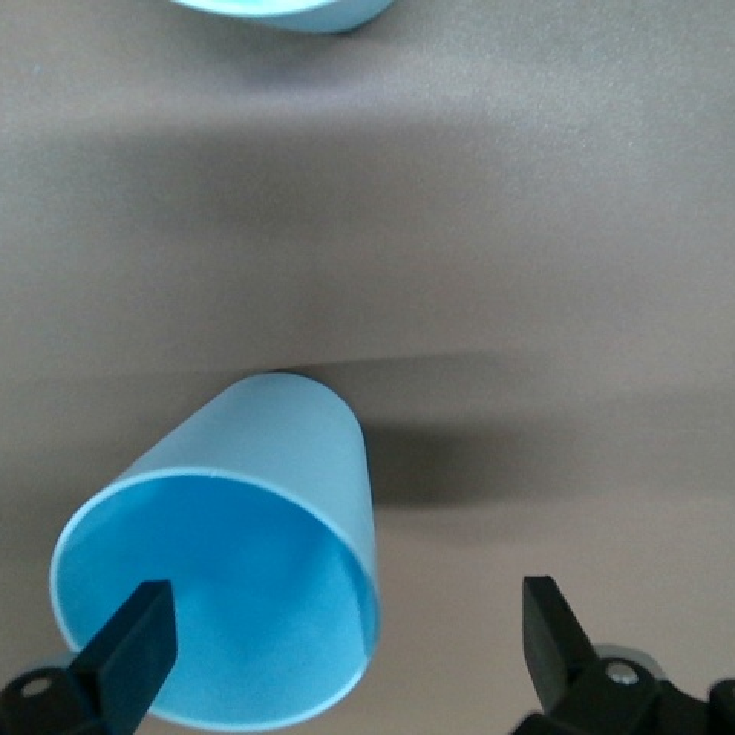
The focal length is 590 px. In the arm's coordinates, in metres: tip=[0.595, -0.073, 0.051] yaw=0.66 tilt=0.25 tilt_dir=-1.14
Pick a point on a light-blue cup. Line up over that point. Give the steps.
Light-blue cup: at (244, 509)
Where the gripper would land: (350, 585)
Gap right in the picture ≈ -0.044 m
Gap up in the picture ≈ -0.008 m, after correcting for the viewing angle (in raw pixels, the point is above the landing spot)
Picture right, in the arm's axes = (cos(yaw), sin(yaw)) = (cos(0.66), sin(0.66)) = (0.790, 0.613)
Picture up, in the arm's axes = (-sin(yaw), cos(yaw)) = (-0.613, 0.790)
Move = gap right * picture right + gap up * picture up = -0.044 * (0.790, 0.613) + (-0.008) * (-0.613, 0.790) = (-0.030, -0.033) m
Target = tip + move = (0.595, -0.073) + (-0.030, -0.033) = (0.565, -0.106) m
Distance to move = sqrt((-0.030)^2 + (-0.033)^2) = 0.045 m
Lined up before moving (within 0.02 m)? 0.045 >= 0.02, so no
